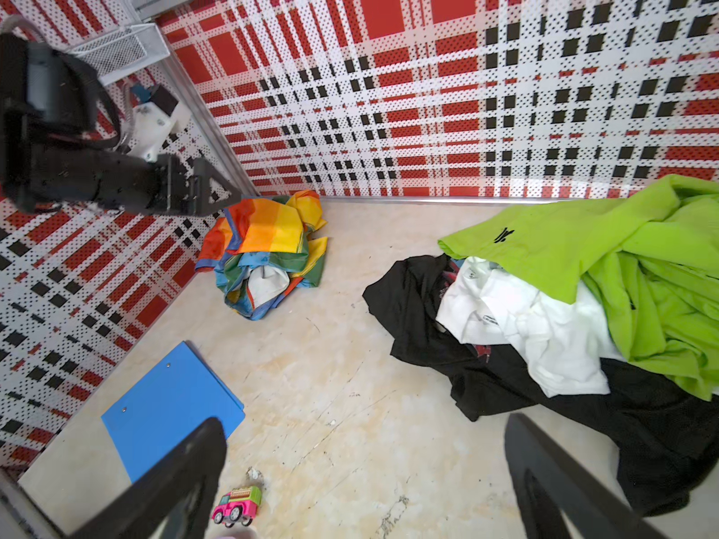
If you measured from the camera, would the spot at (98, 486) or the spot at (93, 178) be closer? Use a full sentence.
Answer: Looking at the spot at (98, 486) and the spot at (93, 178), what sits nearer the lens is the spot at (93, 178).
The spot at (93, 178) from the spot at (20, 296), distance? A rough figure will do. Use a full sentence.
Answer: The spot at (93, 178) and the spot at (20, 296) are 430 mm apart.
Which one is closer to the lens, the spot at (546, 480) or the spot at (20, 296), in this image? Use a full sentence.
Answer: In the comparison between the spot at (546, 480) and the spot at (20, 296), the closer to the camera is the spot at (546, 480).
